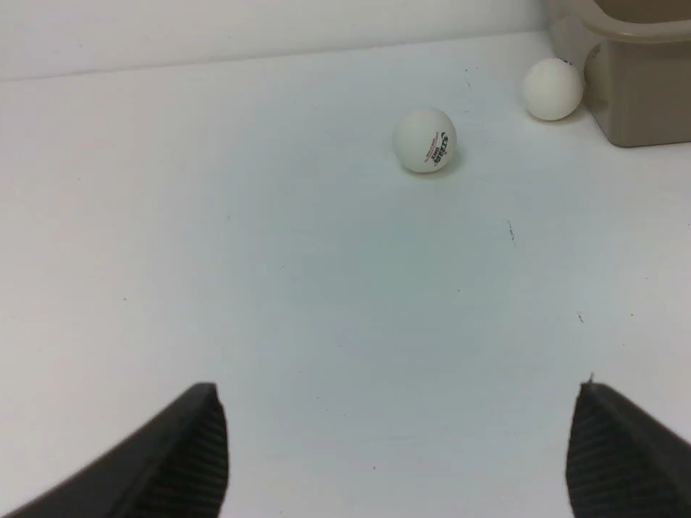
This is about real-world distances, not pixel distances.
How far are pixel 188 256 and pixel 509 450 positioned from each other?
21.0cm

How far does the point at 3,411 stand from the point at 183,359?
8.1 cm

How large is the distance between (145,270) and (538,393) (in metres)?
0.222

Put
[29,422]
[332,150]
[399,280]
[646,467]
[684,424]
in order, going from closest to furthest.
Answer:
1. [646,467]
2. [684,424]
3. [29,422]
4. [399,280]
5. [332,150]

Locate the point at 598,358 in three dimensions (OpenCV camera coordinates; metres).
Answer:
(0.116, 0.046, 0.291)

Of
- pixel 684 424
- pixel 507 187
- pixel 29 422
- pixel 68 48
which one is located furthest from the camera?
pixel 68 48

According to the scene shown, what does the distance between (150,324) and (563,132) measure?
29.1 centimetres

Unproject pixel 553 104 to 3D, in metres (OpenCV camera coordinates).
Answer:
(0.139, -0.103, 0.429)

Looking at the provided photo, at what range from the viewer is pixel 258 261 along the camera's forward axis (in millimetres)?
367

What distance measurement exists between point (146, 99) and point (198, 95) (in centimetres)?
4.1

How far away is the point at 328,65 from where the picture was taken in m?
0.549

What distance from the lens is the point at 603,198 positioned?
37.8 centimetres

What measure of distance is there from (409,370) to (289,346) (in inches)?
2.38

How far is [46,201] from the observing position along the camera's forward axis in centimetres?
43.1

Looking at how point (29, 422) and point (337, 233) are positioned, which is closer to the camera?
point (29, 422)

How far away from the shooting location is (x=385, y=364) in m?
0.302

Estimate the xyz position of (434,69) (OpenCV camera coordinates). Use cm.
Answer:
(7.2, -15.3, 52.4)

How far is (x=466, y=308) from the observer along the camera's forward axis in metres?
0.324

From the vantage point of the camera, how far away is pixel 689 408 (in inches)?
10.48

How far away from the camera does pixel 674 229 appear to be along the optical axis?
351 millimetres

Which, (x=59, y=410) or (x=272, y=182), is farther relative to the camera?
(x=272, y=182)

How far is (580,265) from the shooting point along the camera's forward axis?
33.8 cm

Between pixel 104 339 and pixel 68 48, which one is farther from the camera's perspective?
pixel 68 48
